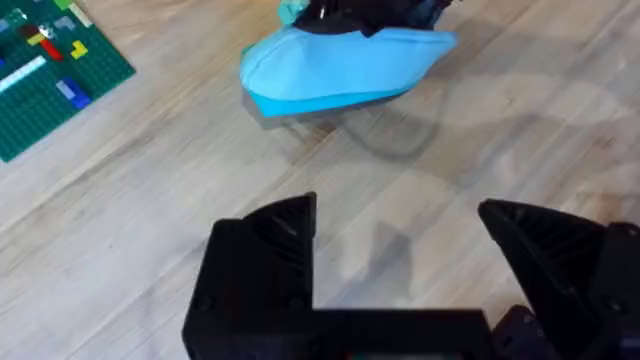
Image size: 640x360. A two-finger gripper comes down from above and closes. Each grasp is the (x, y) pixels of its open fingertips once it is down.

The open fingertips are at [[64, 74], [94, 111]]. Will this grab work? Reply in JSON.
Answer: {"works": true}

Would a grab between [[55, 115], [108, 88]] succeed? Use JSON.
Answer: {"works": true}

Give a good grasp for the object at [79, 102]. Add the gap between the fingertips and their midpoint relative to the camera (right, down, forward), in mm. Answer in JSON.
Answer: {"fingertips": [[60, 104], [93, 84]], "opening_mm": 39, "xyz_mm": [-259, -97, 394]}

